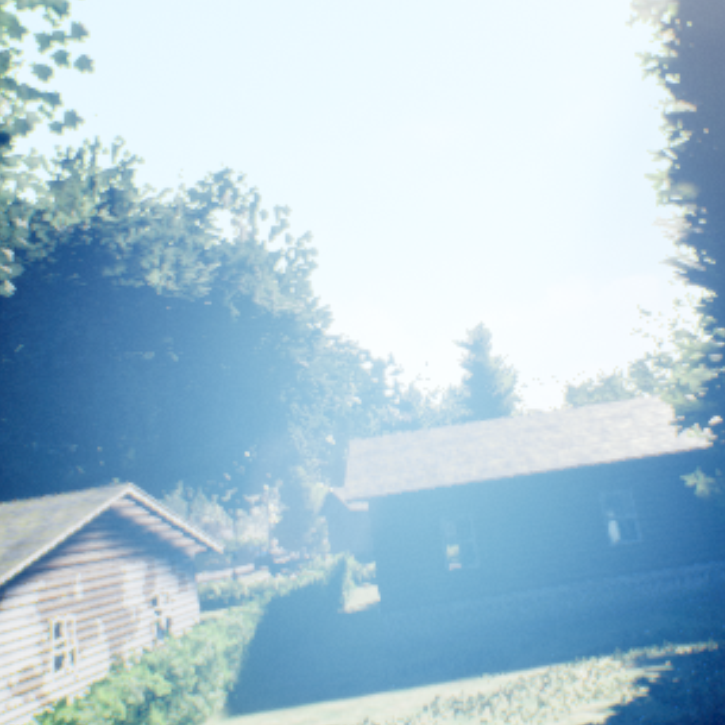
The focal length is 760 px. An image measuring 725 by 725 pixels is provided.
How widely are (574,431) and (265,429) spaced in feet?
79.7

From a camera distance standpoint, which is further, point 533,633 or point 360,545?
point 360,545

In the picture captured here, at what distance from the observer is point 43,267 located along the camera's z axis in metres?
33.7

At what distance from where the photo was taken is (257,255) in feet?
128

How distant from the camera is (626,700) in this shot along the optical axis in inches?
562

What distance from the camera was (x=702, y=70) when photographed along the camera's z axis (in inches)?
843

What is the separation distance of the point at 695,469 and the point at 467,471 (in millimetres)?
7030

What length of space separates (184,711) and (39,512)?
316 inches

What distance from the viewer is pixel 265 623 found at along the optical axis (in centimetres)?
2258

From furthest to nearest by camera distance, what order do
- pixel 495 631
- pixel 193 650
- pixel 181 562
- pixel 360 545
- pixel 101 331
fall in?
pixel 360 545, pixel 101 331, pixel 181 562, pixel 495 631, pixel 193 650

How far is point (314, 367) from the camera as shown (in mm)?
40452

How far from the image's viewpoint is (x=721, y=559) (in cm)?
2272

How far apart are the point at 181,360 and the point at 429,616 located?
18.9 metres

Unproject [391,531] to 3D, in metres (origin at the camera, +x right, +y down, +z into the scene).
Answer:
(0.97, 5.07, 23.52)

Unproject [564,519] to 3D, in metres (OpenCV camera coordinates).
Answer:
(6.27, 4.75, 23.25)

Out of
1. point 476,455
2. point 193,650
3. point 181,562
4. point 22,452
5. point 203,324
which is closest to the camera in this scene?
point 193,650

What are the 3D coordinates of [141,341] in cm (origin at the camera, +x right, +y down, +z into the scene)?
(-889, -98, 3187)

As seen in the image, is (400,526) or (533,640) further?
(400,526)

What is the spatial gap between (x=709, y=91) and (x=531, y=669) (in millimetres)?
17250

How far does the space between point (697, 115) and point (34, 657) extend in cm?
2235

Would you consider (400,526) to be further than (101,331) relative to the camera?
No

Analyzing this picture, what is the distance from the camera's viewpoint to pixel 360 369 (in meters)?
44.3

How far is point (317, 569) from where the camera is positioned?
33740mm
